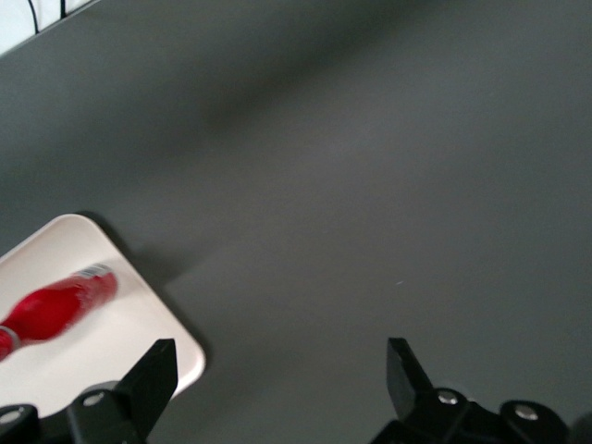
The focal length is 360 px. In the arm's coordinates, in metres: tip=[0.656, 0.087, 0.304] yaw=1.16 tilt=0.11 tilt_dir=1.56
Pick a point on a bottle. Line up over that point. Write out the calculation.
Bottle: at (55, 303)
Where the gripper would land: (269, 243)
Error right in the picture ≈ -0.205 m
Error up in the picture ≈ -0.035 m
Picture right, in the arm's axes = (cos(yaw), sin(yaw)) = (cos(1.16), sin(1.16)) = (0.399, 0.917)
Picture up, in the arm's axes = (-sin(yaw), cos(yaw)) = (-0.917, 0.399)
Move = error right × picture right + error up × picture up = -0.205 × (0.399, 0.917) + (-0.035) × (-0.917, 0.399) = (-0.050, -0.202) m
Target = tip + move = (0.656, 0.087) + (-0.050, -0.202) = (0.606, -0.115) m
Distance to move = √((-0.050)² + (-0.202)²) = 0.208 m
Lined up already (within 0.02 m)? 0.208 ≥ 0.02, so no
